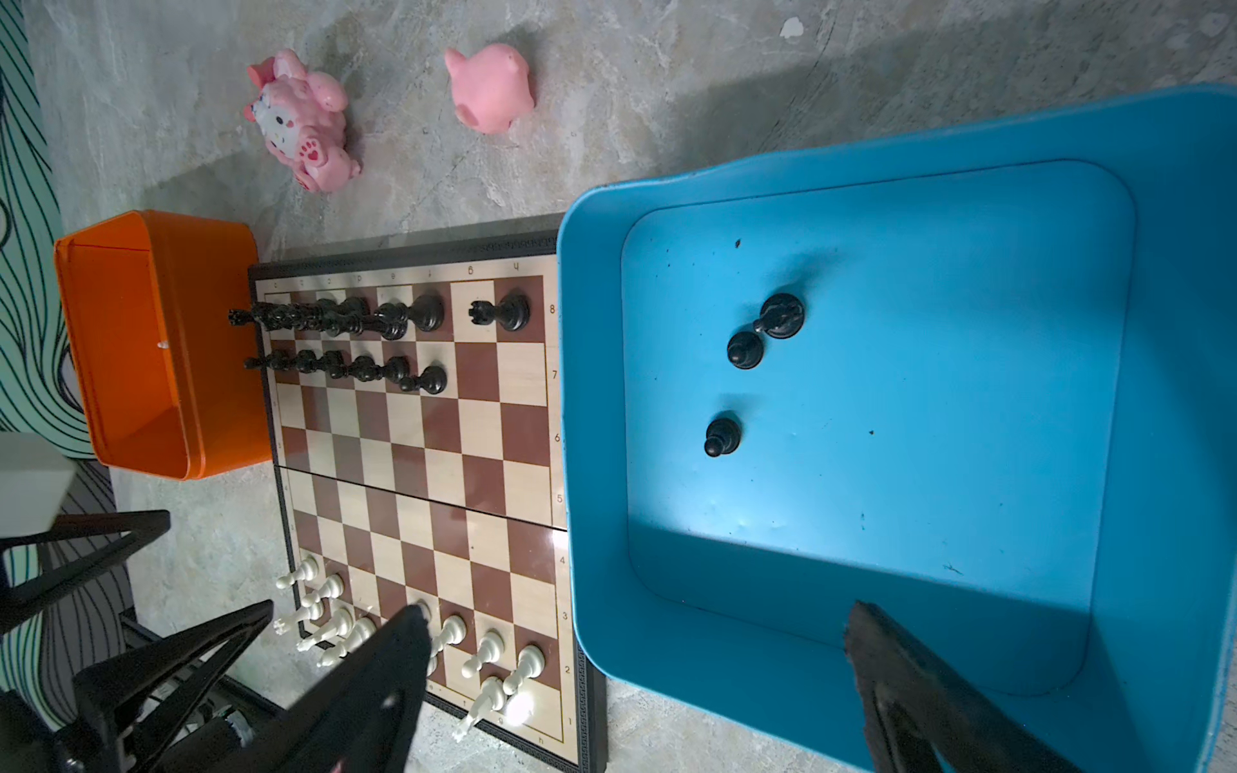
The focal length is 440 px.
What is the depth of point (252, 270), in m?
0.32
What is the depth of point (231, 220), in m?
0.35
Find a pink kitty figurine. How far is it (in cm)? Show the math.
Location: (301, 121)
Endpoints: (266, 147), (346, 91)
Size in the image = sqrt((346 - 266)**2 + (147 - 91)**2) = 98 px
Real size ~ 5.8 cm
Distance from the camera = focal length * real size / size in the image = 440 * 5.8 / 98 = 26.0 cm
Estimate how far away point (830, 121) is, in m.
0.17
